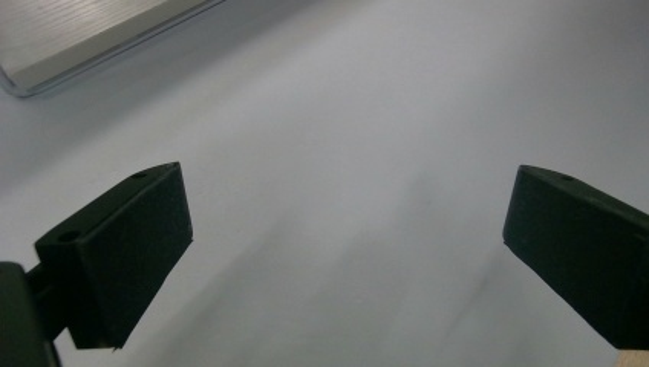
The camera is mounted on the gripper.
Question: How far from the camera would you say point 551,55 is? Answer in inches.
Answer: Approx. 7.4 inches

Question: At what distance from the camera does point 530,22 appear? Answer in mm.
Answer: Approx. 201 millimetres

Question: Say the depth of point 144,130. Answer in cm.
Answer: Approx. 15.3 centimetres

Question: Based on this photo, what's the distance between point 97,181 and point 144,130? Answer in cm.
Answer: Approx. 3.0 centimetres

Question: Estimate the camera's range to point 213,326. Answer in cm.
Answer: Approx. 11.3 centimetres

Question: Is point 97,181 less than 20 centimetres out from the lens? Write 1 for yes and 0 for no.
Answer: 1

